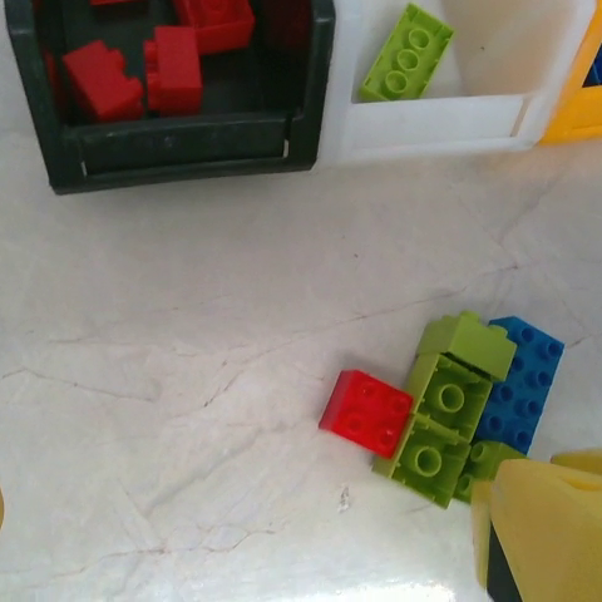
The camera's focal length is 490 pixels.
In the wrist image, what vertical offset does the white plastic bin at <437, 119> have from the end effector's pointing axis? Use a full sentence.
On the wrist cam picture, the white plastic bin at <437, 119> is away from where the fingers aim, vertically, by 5 centimetres up.

